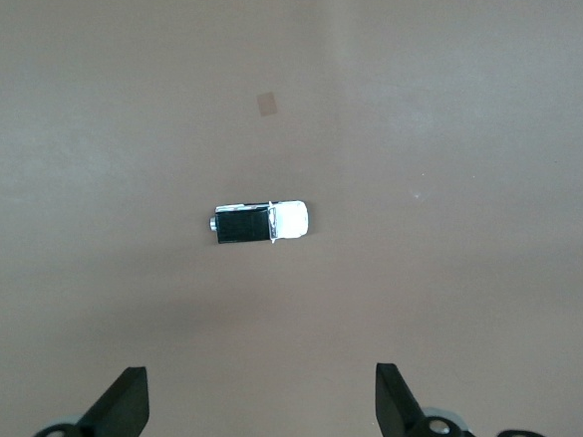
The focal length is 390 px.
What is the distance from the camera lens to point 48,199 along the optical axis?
55.5 centimetres

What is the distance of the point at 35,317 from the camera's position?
1.905 ft

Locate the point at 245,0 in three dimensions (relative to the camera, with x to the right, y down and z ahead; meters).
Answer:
(-0.060, -0.286, 0.510)

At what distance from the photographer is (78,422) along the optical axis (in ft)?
0.367

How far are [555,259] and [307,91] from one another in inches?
16.69

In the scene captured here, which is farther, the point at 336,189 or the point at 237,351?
the point at 237,351

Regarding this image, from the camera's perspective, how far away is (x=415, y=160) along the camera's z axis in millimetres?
534

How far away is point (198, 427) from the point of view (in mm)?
602

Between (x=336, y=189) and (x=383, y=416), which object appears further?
(x=336, y=189)

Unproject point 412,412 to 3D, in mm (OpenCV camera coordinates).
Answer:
(36, 58, 113)

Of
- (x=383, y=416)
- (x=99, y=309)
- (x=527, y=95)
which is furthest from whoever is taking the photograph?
(x=99, y=309)

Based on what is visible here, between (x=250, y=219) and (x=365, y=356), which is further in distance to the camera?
(x=365, y=356)

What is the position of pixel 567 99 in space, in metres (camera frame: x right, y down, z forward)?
(0.368, -0.159, 0.517)

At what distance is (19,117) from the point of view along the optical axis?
53.9 cm

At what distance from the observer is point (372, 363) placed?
0.578 meters

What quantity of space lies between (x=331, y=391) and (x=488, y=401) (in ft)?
0.792

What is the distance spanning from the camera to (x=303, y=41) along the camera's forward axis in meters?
0.515

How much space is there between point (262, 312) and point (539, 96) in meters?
0.484

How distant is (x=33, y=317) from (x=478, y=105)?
71.8 cm

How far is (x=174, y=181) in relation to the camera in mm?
547

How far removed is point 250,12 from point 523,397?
684 mm

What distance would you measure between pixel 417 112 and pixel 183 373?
51.4 centimetres

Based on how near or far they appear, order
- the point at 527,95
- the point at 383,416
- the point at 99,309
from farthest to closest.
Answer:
1. the point at 99,309
2. the point at 527,95
3. the point at 383,416
